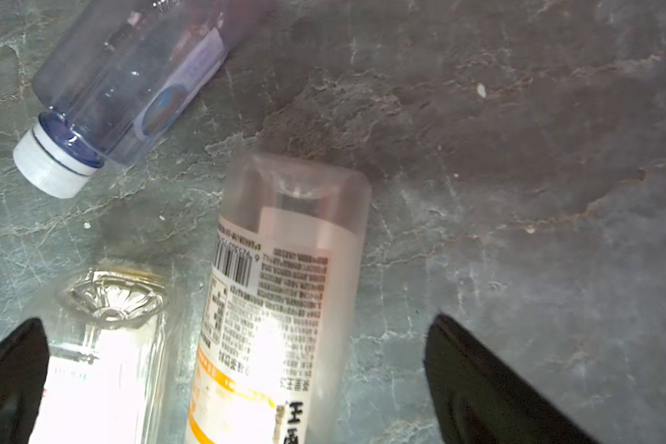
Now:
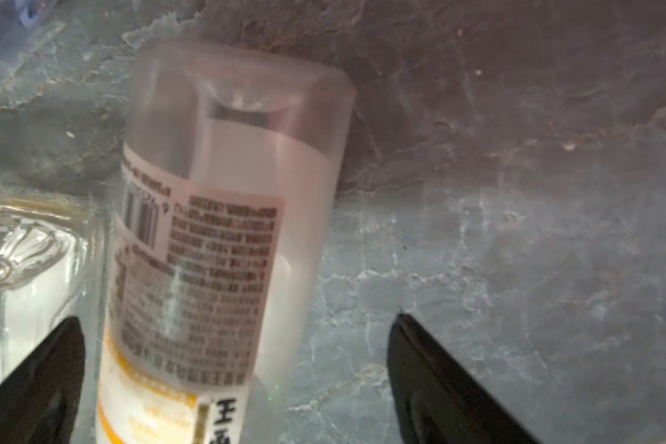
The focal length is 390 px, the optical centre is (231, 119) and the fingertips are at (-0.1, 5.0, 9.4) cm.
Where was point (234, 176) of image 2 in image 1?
[300, 237]
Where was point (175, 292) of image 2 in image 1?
[262, 316]
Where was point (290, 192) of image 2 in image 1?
[335, 251]
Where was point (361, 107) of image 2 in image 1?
[375, 199]
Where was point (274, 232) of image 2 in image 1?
[326, 275]
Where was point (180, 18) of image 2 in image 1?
[245, 135]
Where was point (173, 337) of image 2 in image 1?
[260, 351]
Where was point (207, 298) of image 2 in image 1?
[284, 320]
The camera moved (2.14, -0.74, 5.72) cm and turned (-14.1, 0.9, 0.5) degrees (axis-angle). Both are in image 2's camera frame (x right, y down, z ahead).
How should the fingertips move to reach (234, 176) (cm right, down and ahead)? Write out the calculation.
Match in image 1: (300, 237)
Lens distortion: small
Corrected for the turn = (300, 237) rotated by (14.1, -0.9, -0.5) degrees = (292, 137)
Disparity in x = 292 - 234 = 58 px
Pixels from centre = 292 - 231 = 61 px
Depth = (focal length × move right - pixels from centre × move ahead) / disparity = (390 × 2.14 - 61 × 5.72) / 58 = (834.6 - 348.92) / 58 = 485.68 / 58 = 8.4 cm
Right of the camera = (x - centre x) × depth / focal length = (234 - 231) × 8.4 / 390 = 0.1 cm
Down from the camera = (y - centre y) × depth / focal length = (176 - 119) × 8.4 / 390 = 1.2 cm
From the fingertips = (right, down, depth) - fingertips = (0.1, 1.2, 8.4) - (-0.1, 5.0, 9.4) = (0.2, -3.8, -1.0) cm
Would closing now pinch that exact spot? no
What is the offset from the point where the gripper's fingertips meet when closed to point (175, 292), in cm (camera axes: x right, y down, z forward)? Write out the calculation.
Match in image 1: (262, 316)
Lens distortion: small
Corrected for the turn = (262, 316) rotated by (14.1, -0.9, -0.5) degrees = (255, 207)
Disparity in y = 207 - 292 = -85 px
Pixels from centre = 207 - 119 = 88 px
Depth = (focal length × move down - pixels from centre × move ahead) / disparity = (390 × (-0.74) - 88 × 5.72) / (-85) = (-288.6 - 503.36) / (-85) = -791.96 / (-85) = 9.3 cm
Right of the camera ≈ -1.3 cm
Down from the camera ≈ 3.9 cm
From the fingertips = (right, down, depth) - fingertips = (-1.3, 3.9, 9.3) - (-0.1, 5.0, 9.4) = (-1.2, -1.1, -0.1) cm
Would closing now pinch that exact spot? maybe
